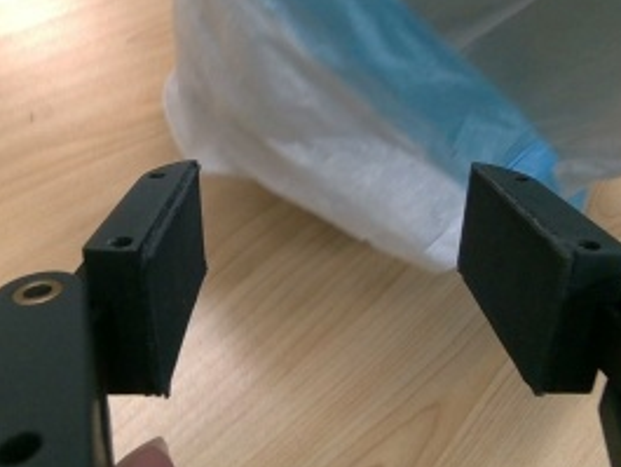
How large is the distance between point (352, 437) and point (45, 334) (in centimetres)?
18.4

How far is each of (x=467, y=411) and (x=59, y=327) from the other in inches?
8.39

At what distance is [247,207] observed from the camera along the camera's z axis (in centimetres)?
27.7

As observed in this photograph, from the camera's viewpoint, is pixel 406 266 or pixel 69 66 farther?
pixel 69 66

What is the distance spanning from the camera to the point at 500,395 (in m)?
0.24

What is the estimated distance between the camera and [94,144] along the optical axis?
0.28 metres

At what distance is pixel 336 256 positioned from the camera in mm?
270

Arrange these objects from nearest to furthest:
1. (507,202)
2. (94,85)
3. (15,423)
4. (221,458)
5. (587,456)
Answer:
(15,423) < (507,202) < (221,458) < (587,456) < (94,85)

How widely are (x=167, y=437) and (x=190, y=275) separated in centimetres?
14.0

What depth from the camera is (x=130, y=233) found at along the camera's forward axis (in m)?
0.08

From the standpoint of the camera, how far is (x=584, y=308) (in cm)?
7.8

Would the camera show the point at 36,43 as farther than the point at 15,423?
Yes

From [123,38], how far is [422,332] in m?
0.27

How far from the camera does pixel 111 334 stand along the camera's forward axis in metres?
0.08

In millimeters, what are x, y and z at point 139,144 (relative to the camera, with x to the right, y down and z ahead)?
(-98, -51, 289)

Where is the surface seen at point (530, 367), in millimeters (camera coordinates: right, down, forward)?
(37, 22, 86)

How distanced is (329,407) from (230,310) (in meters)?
0.06

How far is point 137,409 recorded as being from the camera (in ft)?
0.71

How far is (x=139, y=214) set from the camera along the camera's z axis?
0.280 feet

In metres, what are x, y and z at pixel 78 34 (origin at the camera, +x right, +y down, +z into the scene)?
(-0.153, -0.132, 0.328)

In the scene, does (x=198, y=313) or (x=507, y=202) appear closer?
(x=507, y=202)

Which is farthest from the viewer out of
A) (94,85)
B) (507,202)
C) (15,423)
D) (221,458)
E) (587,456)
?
(94,85)
